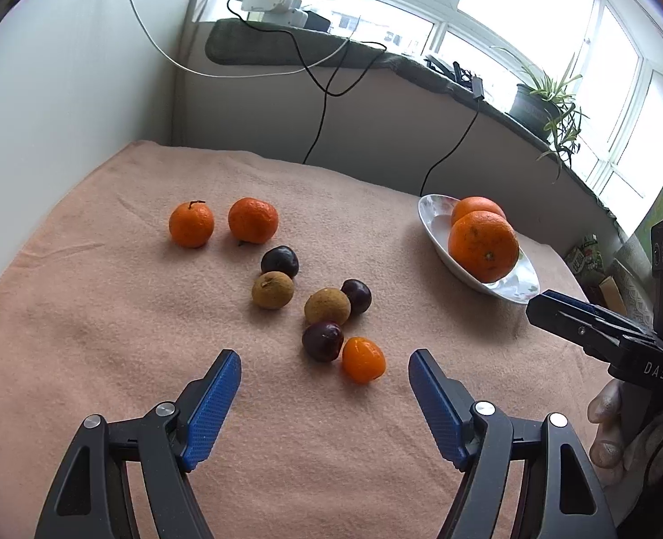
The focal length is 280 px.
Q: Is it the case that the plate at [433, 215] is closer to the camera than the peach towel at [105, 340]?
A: no
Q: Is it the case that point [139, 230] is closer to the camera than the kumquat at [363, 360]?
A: no
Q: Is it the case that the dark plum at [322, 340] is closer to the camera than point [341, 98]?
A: yes
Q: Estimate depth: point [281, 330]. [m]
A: Depth: 0.169 m.
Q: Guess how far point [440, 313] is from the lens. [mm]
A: That's 223 mm.
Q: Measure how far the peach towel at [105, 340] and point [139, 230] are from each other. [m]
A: roughly 0.105 m
